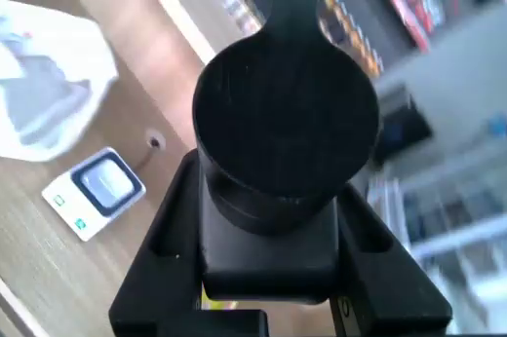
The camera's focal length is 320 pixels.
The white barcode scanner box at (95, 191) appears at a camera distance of 0.45 meters.
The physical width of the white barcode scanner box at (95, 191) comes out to 0.12 meters.
